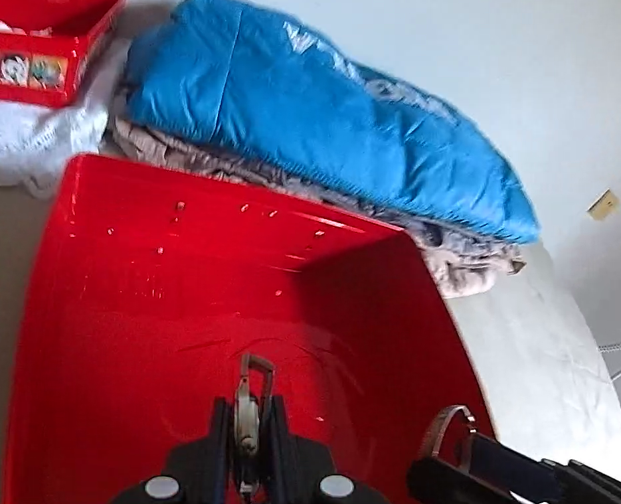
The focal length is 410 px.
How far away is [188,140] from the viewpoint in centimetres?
31.6

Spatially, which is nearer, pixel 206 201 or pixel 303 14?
pixel 206 201

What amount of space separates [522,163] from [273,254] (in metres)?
0.687

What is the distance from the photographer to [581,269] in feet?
3.523

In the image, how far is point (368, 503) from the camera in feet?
0.226

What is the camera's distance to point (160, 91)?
0.911 feet

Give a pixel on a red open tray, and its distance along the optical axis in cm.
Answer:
(86,406), 17.3 cm

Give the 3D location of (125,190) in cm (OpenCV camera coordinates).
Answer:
(-10.9, -4.0, 22.6)

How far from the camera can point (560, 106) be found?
675 millimetres

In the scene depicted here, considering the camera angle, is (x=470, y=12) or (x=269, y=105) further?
(x=470, y=12)

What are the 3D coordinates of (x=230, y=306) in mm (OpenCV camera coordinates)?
(-53, 36, 269)

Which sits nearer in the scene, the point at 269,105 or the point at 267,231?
the point at 267,231

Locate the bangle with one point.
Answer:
[444, 423]

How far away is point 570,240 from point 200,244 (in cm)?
105.5

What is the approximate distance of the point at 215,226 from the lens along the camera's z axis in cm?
27.1

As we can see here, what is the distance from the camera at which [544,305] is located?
591mm

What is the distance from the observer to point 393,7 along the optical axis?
1.706 ft

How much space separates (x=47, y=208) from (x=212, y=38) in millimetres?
199

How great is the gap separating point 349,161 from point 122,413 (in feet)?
0.867

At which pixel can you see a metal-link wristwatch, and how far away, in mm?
(247,417), 103 mm
